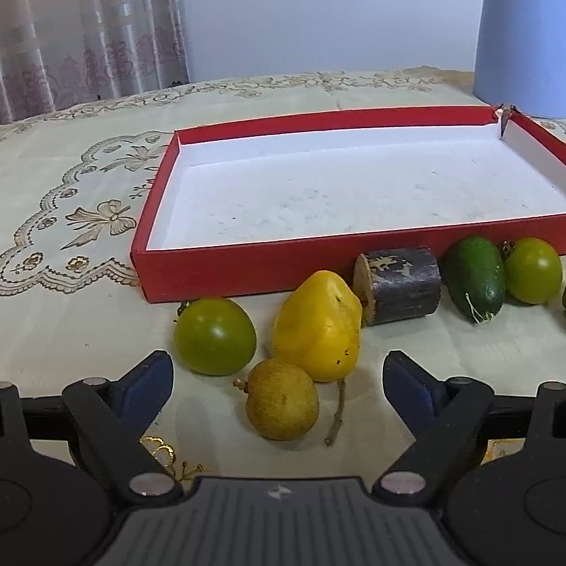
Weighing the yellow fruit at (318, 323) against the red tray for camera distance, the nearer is the yellow fruit.
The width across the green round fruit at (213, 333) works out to 1.4 inches.
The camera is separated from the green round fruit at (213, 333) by 6.8 inches.
